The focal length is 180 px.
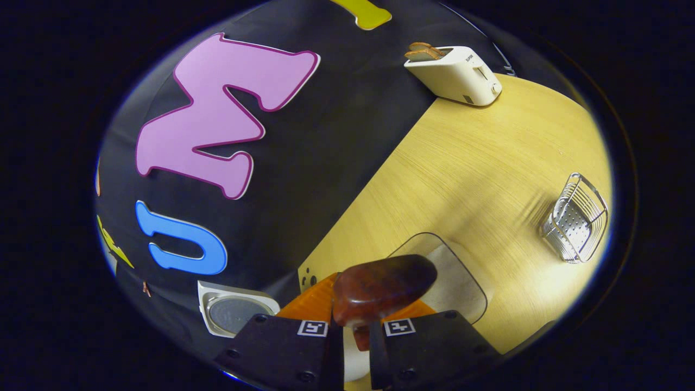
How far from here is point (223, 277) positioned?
17.01 inches

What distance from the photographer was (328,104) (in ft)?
0.966

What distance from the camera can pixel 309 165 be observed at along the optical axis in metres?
0.371

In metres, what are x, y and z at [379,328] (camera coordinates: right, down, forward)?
(0.015, 0.072, 0.064)

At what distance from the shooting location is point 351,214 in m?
0.549

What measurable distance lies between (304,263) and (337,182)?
0.448 meters

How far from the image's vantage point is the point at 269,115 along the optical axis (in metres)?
0.252

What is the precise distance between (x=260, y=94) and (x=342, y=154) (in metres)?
0.240

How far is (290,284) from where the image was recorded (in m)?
0.656

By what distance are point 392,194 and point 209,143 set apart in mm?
430

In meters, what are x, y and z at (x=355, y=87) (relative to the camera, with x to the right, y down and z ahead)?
(0.015, -0.265, 0.291)

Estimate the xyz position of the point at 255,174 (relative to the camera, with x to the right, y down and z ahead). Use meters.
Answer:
(-0.187, -0.059, 0.313)

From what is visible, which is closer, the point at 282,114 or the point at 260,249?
the point at 282,114

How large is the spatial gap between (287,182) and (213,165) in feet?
0.557

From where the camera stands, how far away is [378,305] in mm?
63

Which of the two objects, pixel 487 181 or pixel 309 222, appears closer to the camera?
pixel 487 181

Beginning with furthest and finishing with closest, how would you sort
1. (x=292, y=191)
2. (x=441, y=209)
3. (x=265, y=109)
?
(x=292, y=191) > (x=441, y=209) > (x=265, y=109)

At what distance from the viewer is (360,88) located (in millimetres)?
296

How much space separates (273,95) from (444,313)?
0.366 metres

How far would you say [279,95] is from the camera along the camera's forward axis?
0.765ft

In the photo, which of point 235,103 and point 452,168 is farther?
point 452,168

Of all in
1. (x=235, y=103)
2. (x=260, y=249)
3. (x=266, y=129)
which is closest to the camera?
(x=235, y=103)

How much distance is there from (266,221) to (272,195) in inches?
3.55
